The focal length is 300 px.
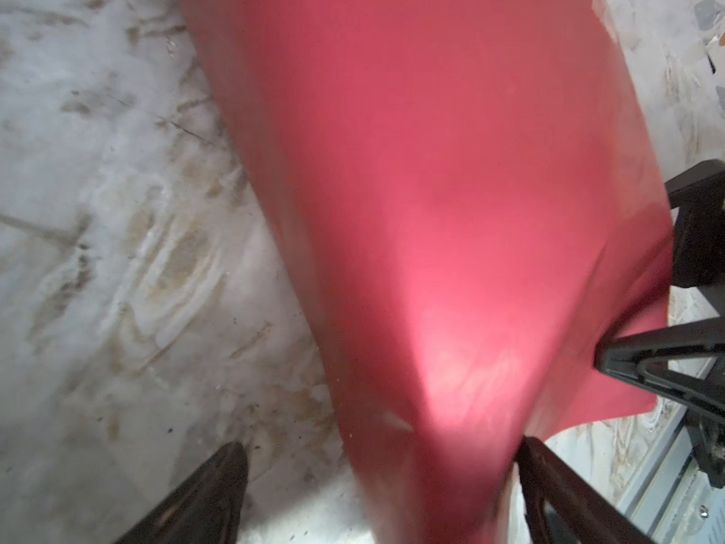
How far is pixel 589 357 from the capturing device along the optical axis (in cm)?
12.5

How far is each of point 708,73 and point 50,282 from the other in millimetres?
671

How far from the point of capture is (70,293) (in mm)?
102

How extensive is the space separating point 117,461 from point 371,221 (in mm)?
108

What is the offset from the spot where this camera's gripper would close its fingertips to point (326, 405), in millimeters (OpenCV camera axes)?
(-20, -3, 36)

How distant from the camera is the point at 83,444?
0.319 ft

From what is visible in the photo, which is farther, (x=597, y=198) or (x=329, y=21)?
(x=597, y=198)

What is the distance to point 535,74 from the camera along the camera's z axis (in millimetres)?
81

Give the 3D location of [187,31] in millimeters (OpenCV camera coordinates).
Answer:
(-67, -87, 127)

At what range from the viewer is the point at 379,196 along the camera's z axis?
0.07 m

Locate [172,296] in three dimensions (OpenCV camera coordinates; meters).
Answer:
(-0.066, 0.008, 0.113)

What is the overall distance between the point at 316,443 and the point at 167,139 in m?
0.12

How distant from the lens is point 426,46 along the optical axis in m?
0.07

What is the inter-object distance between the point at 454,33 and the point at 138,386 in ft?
0.44

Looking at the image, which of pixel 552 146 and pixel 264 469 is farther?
pixel 264 469

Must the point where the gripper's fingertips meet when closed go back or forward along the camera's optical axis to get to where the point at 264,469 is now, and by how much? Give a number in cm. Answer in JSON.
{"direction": "forward", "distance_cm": 2.3}

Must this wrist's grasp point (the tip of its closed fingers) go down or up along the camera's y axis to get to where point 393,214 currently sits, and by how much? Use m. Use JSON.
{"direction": "up", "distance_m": 0.067}

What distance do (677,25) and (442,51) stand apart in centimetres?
51.3

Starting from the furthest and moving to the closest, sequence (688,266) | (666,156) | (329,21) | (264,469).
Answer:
(666,156)
(688,266)
(264,469)
(329,21)

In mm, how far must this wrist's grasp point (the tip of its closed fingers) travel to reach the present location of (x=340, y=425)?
35

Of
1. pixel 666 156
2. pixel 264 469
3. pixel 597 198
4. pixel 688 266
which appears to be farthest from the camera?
pixel 666 156

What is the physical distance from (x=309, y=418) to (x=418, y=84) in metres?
0.11

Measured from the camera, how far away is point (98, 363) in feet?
0.33

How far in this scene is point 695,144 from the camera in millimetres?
337

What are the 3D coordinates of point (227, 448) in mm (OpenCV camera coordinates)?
(-39, 48, 90)

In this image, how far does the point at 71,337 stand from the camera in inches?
3.96
